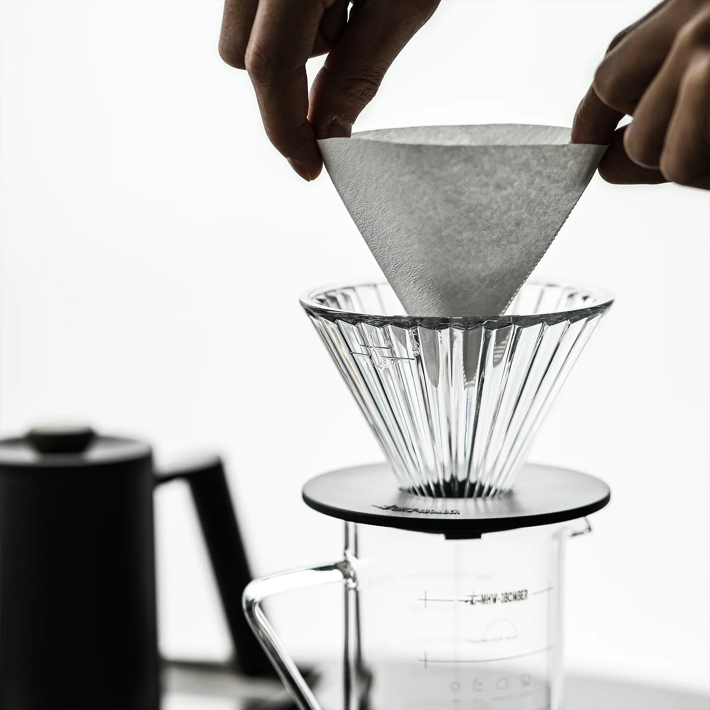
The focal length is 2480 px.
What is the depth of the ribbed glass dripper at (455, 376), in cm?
87.5
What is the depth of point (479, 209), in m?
0.852
